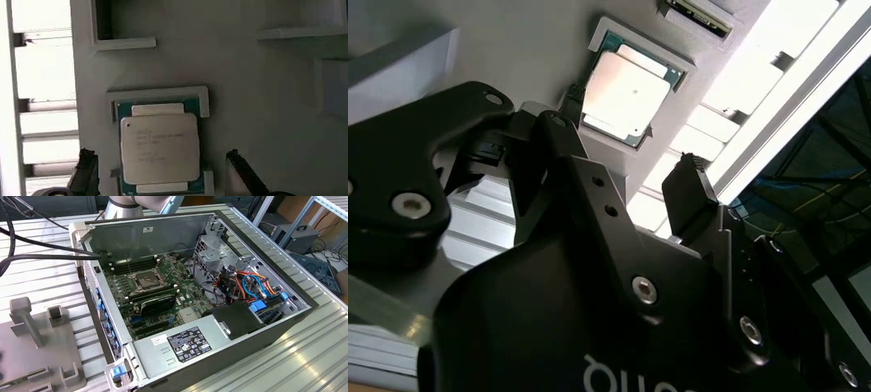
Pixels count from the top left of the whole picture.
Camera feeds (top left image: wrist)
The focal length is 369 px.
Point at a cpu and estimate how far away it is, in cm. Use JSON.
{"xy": [160, 147], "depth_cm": 20.1}
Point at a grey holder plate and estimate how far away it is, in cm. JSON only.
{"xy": [265, 110], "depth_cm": 21.6}
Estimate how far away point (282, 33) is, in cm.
17.9
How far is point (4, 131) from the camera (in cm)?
22.3
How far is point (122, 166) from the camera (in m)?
0.20
